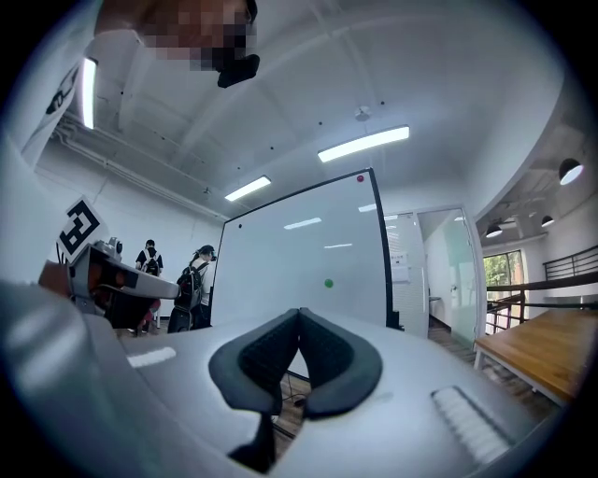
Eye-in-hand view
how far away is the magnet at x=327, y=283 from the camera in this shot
51.4 cm.
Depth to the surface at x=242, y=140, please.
233.4 cm.
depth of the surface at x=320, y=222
60.8 cm.
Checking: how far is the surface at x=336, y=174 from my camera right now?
296.7 cm.
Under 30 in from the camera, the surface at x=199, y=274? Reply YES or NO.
NO.
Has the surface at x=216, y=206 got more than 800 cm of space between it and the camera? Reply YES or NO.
NO.
